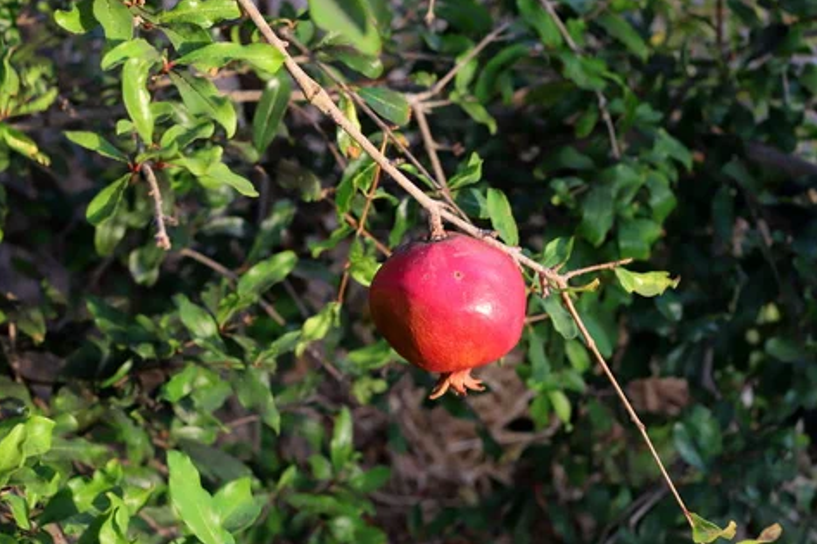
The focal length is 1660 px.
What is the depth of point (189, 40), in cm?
91.6
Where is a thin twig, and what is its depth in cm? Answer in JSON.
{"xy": [646, 441], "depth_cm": 83.2}
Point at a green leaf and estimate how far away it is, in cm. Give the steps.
Pixel: (234, 54)
Endpoints: (177, 59), (284, 57)
Size in pixels = sqrt((284 - 177)**2 + (59 - 57)**2) = 107 px
Physical size ~ 5.8 cm
Distance from the camera = focal length * physical size / size in pixels = 1660 * 5.8 / 107 = 90.0 cm
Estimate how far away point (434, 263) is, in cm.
82.4
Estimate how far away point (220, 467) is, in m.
1.188
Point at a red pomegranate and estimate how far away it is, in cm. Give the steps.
Pixel: (449, 306)
Endpoints: (379, 270), (517, 342)
Size in pixels = sqrt((517 - 379)**2 + (342 - 270)**2) = 156 px
Physical size ~ 7.8 cm
Distance from the camera = focal length * physical size / size in pixels = 1660 * 7.8 / 156 = 83.0 cm
